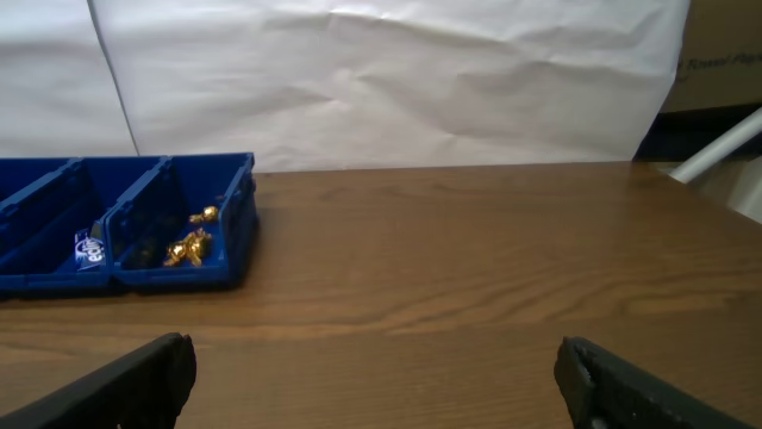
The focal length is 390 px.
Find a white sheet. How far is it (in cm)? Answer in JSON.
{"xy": [381, 82], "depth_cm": 54.4}
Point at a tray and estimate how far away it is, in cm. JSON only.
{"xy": [179, 277], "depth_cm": 34.7}
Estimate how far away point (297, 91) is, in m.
0.54
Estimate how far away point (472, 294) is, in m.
0.37
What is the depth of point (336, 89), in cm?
54.3
